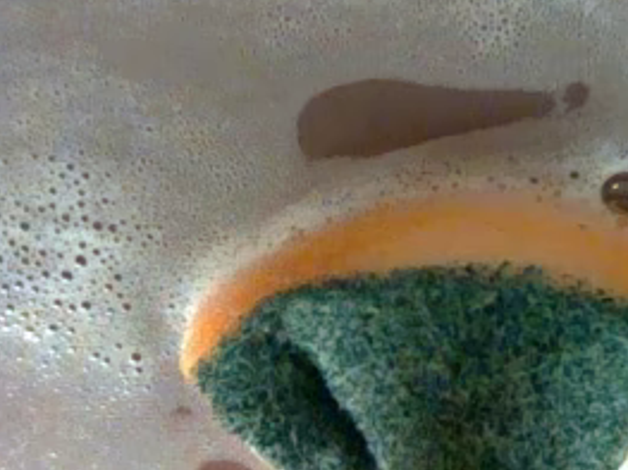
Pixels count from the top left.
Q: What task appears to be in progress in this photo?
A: Washing or cleaning with soapy water
Q: what depth is point (206, 397) at
Answer in a sentence.
A: Its depth is about 9.7cm.
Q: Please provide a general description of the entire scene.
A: A sponge with a rough, dark green side and a smoother orange part lies amid greyish, soapy liquid. Foam and small bubbles cover much of the liquid, with a darker elongated gap in the foam near the top. A larger bubble is visible at the right edge.
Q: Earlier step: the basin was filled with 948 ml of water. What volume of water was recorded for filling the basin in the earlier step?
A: The recorded volume of water was 948 ml.
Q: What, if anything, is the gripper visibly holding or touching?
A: No gripper is visible
